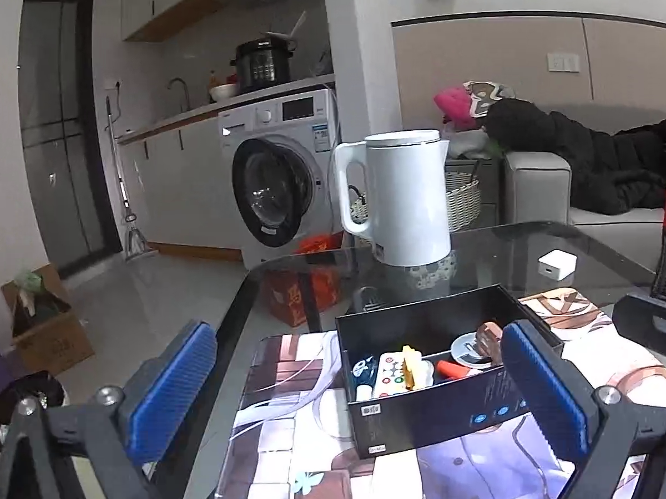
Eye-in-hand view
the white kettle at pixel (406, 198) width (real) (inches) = 7.6
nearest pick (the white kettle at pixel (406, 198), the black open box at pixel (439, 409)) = black open box
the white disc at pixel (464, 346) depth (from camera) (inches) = 12.8
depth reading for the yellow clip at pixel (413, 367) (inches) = 11.7
